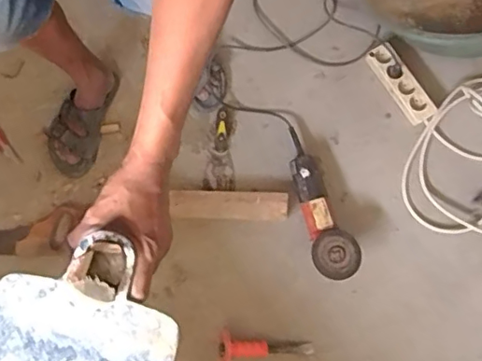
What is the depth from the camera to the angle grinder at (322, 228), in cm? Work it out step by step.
Opposite edges: (290, 161), (351, 277)
Real size across the line of sight ≈ 28.6 cm
Size in pixels = sqrt((351 - 290)^2 + (277 - 161)^2) = 131 px
Focal length ≈ 550 px
Distance from the camera = focal length * real size / size in pixels = 550 * 28.6 / 131 = 120.1 cm
